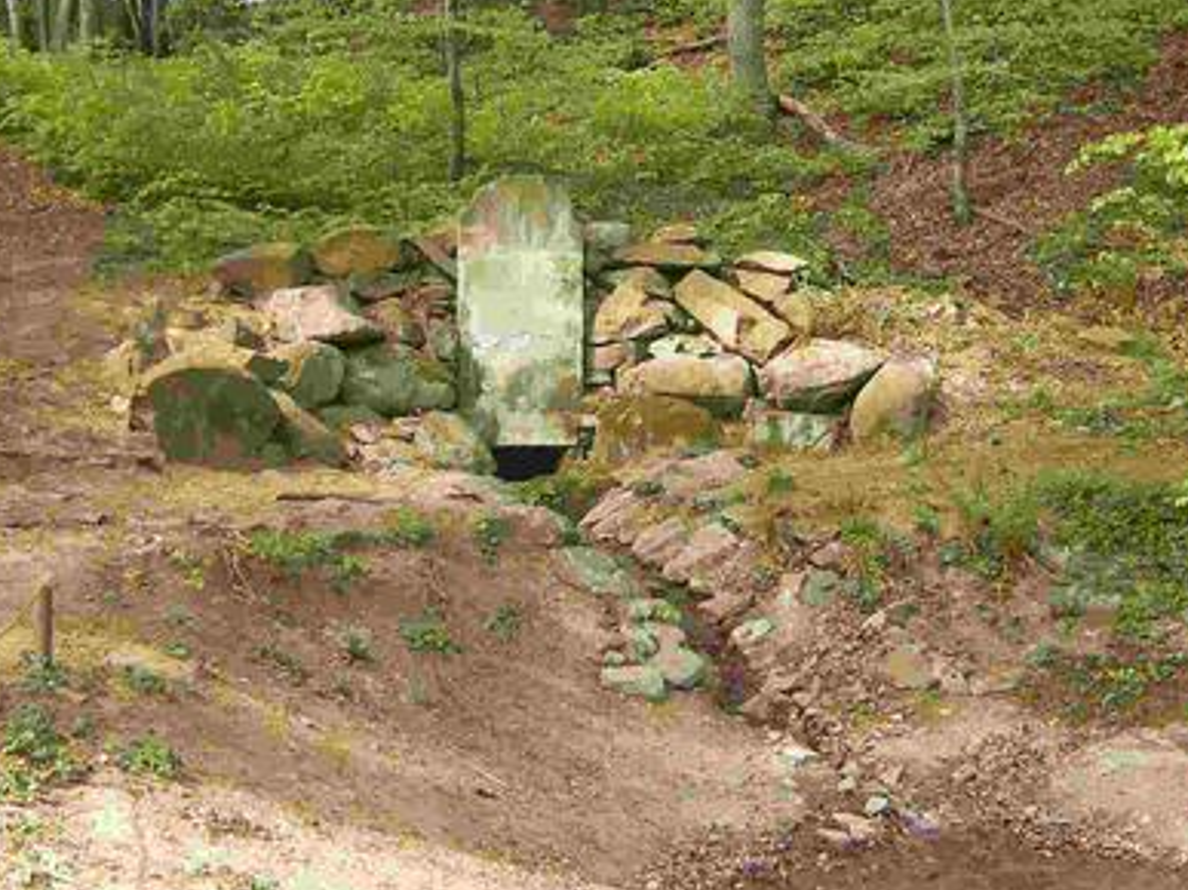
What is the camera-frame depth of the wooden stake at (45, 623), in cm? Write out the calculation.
Edges: (44, 580), (44, 665)
True span across the view ≈ 33.9 cm
Span in the image = 665 - 580 = 85 px
Focal length ≈ 1430 px
Depth = focal length * true span / span in the image = 1430 * 33.9 / 85 = 570.3 cm
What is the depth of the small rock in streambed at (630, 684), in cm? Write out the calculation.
Edges: (599, 675), (669, 692)
True span across the view ≈ 39.0 cm
Span in the image = sqrt((669 - 599)^2 + (692 - 675)^2) = 72 px
Depth = focal length * true span / span in the image = 1430 * 39.0 / 72 = 774.6 cm
